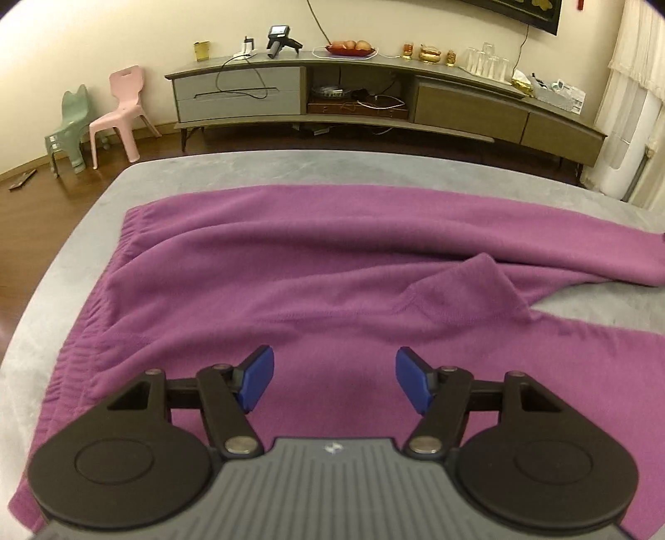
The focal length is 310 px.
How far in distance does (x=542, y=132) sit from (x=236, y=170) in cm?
153.4

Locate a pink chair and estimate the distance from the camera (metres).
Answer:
[121,108], 1.270 metres

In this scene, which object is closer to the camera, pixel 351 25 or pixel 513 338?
pixel 513 338

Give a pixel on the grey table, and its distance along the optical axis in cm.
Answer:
[249,170], 34.4 cm

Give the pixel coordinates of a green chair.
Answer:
(71, 129)

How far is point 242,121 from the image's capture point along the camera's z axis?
122.1cm

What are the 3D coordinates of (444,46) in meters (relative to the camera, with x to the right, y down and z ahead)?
(0.565, -1.226, 1.185)

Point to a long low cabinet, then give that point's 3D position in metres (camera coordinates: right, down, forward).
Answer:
(374, 96), at (0.193, -0.910, 1.310)

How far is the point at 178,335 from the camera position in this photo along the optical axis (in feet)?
0.561

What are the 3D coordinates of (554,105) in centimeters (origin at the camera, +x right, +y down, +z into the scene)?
(122.5, -98.9, 119.1)

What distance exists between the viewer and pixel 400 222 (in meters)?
0.219

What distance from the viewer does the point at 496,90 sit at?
1064mm

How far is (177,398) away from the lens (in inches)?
3.35

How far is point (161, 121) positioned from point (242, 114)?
73.8cm

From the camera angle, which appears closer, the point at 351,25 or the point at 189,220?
the point at 189,220

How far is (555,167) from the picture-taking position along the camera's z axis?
1.469 m

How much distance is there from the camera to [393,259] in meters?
0.221

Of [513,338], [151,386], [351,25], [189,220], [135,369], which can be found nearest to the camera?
[151,386]

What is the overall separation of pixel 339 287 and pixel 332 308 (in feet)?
0.052

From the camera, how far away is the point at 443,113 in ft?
3.858

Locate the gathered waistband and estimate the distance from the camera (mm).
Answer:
(83, 332), 173 mm

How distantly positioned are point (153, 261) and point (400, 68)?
131.7cm
